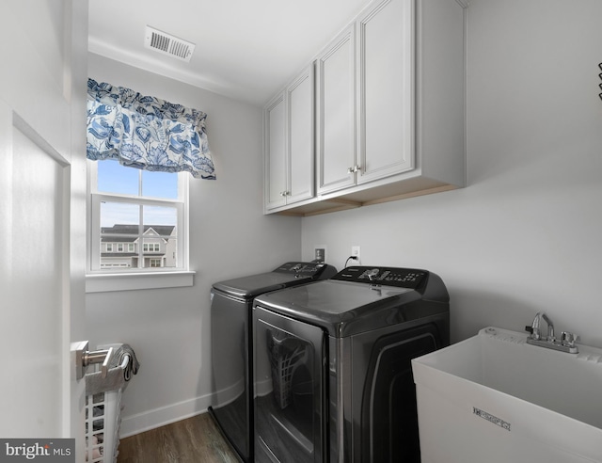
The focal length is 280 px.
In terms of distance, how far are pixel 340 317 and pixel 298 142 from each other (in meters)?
1.42

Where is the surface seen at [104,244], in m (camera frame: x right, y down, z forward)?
(-1.38, 0.09, 1.99)

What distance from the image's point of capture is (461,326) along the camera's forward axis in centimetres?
152

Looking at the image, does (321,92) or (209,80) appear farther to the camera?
(209,80)

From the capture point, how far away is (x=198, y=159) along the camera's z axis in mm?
2135

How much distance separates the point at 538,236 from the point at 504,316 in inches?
16.0

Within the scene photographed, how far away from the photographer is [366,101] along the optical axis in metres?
1.53

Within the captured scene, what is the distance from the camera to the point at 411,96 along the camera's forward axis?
1.31 metres

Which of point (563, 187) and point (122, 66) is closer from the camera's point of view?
point (563, 187)

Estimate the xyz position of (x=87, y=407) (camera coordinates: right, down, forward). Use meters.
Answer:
(-1.17, 0.97, 1.55)

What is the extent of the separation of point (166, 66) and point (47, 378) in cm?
223

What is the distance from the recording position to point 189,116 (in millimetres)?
2152

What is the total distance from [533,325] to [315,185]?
53.1 inches

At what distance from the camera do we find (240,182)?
248cm

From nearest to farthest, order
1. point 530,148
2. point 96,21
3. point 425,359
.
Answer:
point 425,359 < point 530,148 < point 96,21

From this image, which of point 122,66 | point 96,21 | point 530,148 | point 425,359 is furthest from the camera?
point 122,66

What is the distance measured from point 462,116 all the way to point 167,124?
195 cm

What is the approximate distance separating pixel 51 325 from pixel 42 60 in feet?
1.44

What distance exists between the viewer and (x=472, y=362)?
1.25 meters

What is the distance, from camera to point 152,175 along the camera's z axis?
7.17ft

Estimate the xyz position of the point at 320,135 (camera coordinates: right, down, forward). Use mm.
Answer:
(128, -639, 1877)

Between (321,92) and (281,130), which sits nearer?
(321,92)

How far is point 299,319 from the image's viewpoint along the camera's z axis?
125 cm
